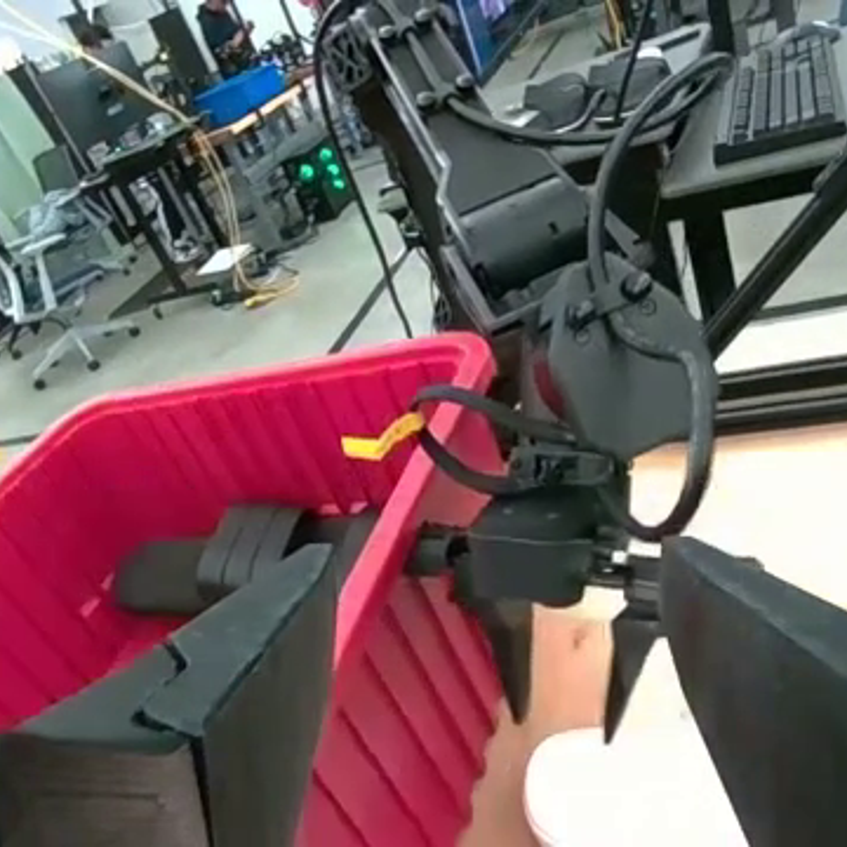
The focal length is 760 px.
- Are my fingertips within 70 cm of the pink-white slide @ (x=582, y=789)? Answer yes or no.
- Yes.
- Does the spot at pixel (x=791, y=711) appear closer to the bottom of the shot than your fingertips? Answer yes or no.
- Yes.
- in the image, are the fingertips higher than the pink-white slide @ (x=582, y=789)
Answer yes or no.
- Yes.
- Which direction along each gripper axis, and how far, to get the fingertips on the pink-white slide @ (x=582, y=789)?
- 7.8 cm to the right, then 27.6 cm down, then 23.2 cm forward.
